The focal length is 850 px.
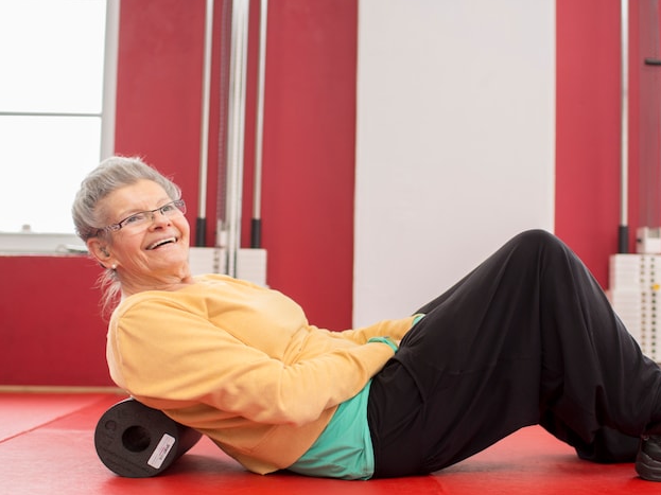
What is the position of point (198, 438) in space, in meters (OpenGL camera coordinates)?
(-0.35, -0.50, -2.27)

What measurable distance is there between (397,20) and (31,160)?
205 cm

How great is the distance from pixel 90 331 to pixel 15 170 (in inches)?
38.0

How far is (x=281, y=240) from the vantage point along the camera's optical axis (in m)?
4.18

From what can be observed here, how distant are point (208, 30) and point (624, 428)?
2.98 metres

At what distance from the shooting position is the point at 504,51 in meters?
3.79

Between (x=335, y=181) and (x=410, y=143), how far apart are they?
21.5 inches

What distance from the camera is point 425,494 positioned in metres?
1.75

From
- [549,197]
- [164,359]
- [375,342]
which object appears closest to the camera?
[164,359]

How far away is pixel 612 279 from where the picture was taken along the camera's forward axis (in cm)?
400

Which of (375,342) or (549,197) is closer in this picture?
(375,342)

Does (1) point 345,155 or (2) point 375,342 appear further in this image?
(1) point 345,155

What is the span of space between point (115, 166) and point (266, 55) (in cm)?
237

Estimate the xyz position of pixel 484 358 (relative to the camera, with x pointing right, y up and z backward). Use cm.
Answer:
(33, -24, -181)

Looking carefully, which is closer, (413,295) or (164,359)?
(164,359)

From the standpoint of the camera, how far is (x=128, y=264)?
6.44 ft

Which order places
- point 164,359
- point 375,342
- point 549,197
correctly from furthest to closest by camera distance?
point 549,197
point 375,342
point 164,359

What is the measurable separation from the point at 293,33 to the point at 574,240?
1726 millimetres

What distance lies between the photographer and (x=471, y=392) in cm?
183

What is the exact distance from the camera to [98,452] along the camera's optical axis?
2.01 metres

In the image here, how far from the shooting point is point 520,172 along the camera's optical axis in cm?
376

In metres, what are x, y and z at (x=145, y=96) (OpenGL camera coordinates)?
(-0.91, 0.75, -4.28)

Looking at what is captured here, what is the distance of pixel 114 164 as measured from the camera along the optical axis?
1998 millimetres
